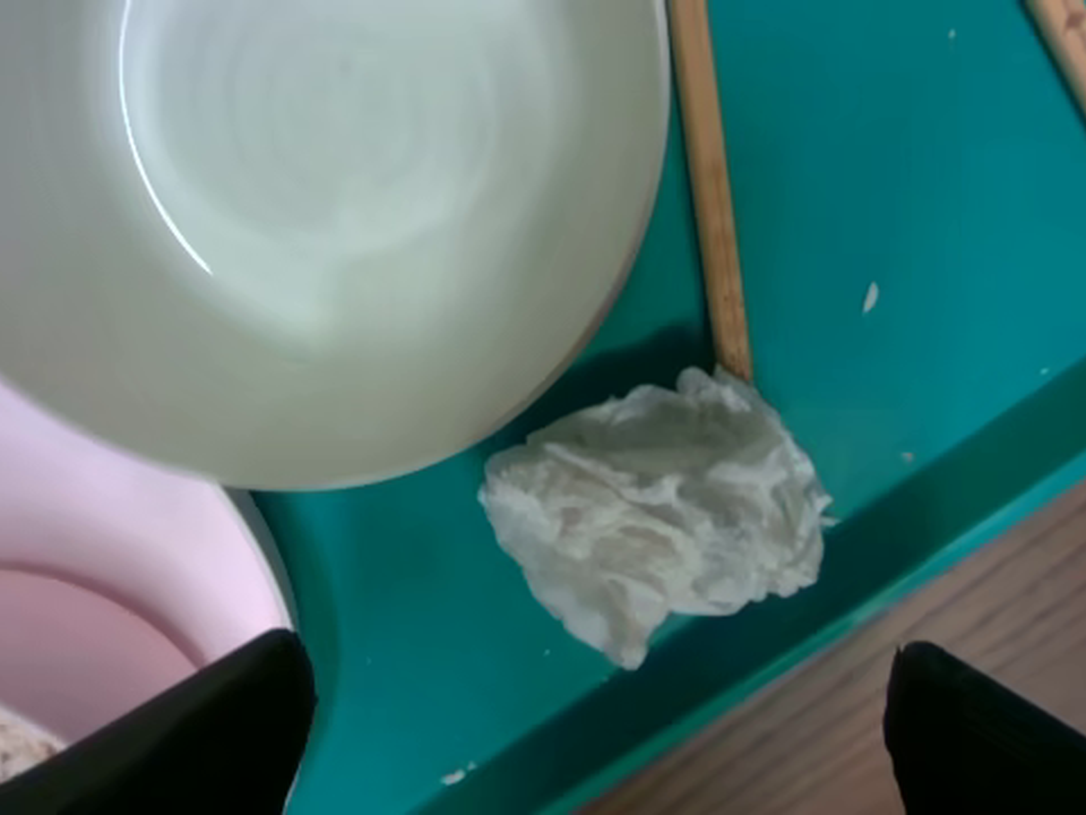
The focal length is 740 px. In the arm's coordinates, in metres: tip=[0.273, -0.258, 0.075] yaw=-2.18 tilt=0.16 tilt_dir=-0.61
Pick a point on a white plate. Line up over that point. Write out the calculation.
White plate: at (265, 216)
Spot straight below the gripper: (597, 495)
Error right in the picture ≈ -0.067 m
Error up in the picture ≈ 0.054 m
Picture right, in the arm's axes = (cos(yaw), sin(yaw)) = (cos(-2.18), sin(-2.18)) = (-0.572, -0.820)
Picture up, in the arm's axes = (-sin(yaw), cos(yaw)) = (0.820, -0.572)
Move = error right * picture right + error up * picture up = -0.067 * (-0.572, -0.820) + 0.054 * (0.820, -0.572) = (0.083, 0.024) m
New position = tip + move = (0.273, -0.258) + (0.083, 0.024) = (0.356, -0.234) m
Distance to move = sqrt(0.083^2 + 0.024^2) = 0.086 m
Lined up already (within 0.02 m)? 0.086 >= 0.02, so no
